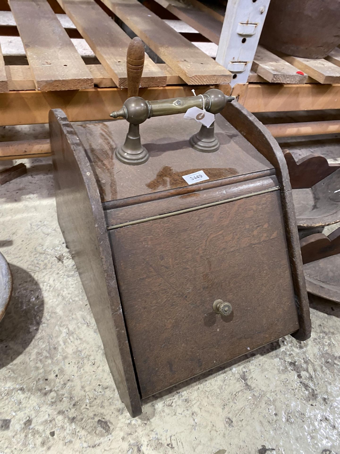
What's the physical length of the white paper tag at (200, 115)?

4.5 cm

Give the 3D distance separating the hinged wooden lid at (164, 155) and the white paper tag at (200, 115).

8.6 cm

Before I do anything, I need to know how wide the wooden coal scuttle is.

34.1 cm

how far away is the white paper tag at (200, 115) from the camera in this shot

70.4 cm

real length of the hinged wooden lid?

28.6 cm

